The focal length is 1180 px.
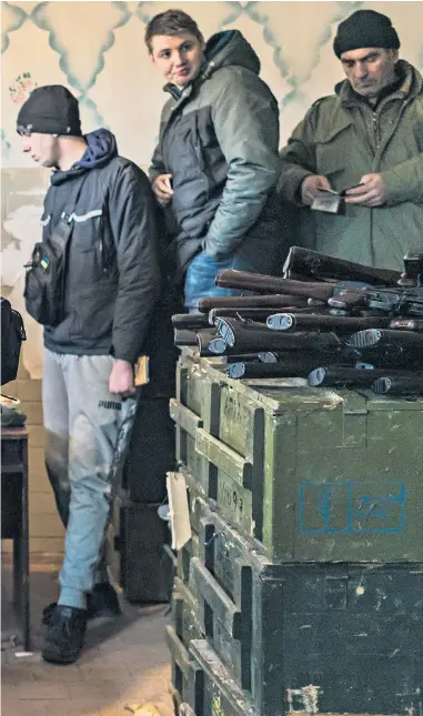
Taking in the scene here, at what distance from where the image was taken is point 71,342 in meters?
4.09

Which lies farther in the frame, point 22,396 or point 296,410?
point 22,396

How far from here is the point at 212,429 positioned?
2.80 meters

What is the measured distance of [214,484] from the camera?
2.79m

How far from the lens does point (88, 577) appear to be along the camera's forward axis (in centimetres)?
402

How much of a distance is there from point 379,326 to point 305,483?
1.43 ft

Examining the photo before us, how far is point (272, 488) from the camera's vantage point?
7.64 ft

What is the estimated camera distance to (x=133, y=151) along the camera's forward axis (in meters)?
4.88

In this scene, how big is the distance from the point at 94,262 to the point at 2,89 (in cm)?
119

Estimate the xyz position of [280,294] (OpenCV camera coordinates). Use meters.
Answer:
(0.17, -0.15, 2.85)

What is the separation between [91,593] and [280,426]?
2.05 metres

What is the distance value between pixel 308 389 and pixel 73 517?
5.94 feet

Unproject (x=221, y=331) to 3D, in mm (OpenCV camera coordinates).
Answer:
(22, -58, 2564)

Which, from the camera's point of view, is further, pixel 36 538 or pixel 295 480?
pixel 36 538

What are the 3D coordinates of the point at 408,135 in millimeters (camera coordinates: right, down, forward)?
(657, -742, 3936)

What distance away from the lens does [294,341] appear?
2516 millimetres

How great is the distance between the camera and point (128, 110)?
486 centimetres

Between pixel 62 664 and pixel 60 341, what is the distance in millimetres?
1093

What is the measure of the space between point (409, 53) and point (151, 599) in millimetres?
2404

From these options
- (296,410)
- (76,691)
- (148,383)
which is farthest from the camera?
(148,383)

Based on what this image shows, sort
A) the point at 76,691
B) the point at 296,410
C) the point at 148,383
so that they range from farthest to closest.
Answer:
the point at 148,383, the point at 76,691, the point at 296,410

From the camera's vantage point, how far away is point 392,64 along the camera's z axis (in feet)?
12.9

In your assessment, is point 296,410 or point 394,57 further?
point 394,57
